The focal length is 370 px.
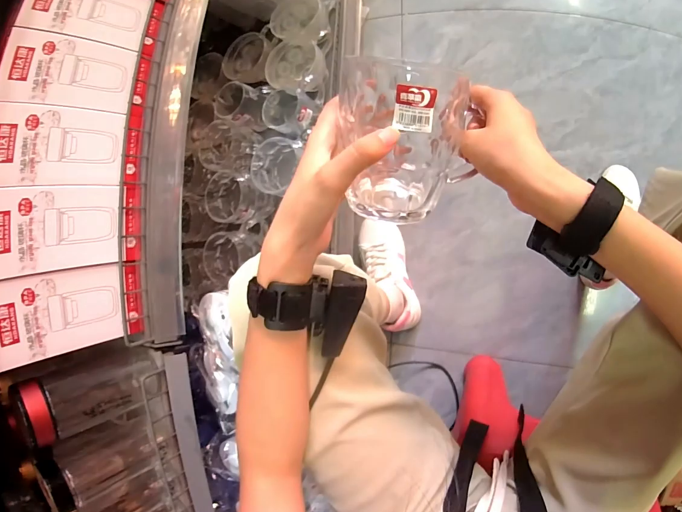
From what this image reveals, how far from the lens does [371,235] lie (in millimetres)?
822

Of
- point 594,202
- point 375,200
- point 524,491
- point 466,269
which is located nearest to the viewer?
point 594,202

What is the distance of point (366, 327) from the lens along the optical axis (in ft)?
1.276

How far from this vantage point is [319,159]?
25.7 cm

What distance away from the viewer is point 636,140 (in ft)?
1.968

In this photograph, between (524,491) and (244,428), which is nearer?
(244,428)

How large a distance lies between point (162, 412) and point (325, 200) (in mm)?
364

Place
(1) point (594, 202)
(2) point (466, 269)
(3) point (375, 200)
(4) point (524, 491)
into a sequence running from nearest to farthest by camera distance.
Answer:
(1) point (594, 202) < (3) point (375, 200) < (4) point (524, 491) < (2) point (466, 269)

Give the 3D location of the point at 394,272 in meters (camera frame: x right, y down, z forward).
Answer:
(0.108, 0.032, 0.752)

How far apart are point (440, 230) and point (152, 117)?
630 mm

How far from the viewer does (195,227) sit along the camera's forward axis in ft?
2.511

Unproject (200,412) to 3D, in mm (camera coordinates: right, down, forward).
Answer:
(-284, 299, 650)

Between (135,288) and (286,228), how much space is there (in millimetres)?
248

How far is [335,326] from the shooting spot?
301 millimetres

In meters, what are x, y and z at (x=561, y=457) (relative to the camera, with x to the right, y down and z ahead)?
(0.236, 0.209, 0.301)

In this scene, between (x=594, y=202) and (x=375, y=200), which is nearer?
(x=594, y=202)

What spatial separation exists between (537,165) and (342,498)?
0.373 metres

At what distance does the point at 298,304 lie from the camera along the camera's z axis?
26.9cm

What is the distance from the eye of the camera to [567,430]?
12.54 inches

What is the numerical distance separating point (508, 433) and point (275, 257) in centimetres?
46.7

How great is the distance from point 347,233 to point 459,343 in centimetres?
35.4

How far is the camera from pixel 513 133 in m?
0.222
